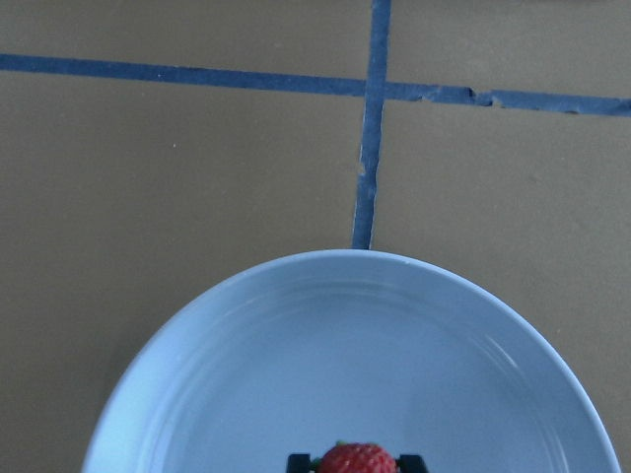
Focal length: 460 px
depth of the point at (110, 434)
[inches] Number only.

7.3

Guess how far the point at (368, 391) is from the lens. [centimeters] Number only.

20.2

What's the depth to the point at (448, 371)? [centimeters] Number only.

20.2

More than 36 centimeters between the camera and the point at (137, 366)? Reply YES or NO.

NO

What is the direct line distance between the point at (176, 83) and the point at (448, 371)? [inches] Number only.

7.8

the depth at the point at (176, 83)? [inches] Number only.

9.5

